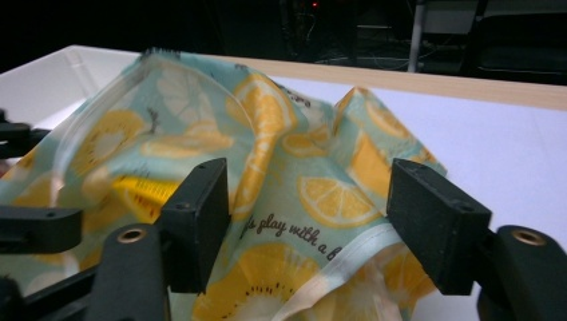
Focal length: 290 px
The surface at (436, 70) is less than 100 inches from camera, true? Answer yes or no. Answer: yes
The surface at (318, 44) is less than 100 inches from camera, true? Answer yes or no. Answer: yes
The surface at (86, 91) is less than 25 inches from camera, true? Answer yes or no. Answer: yes
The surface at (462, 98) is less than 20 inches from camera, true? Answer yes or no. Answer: yes
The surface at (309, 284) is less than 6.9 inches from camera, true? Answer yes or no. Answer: yes
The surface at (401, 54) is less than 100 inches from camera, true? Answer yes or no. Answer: yes
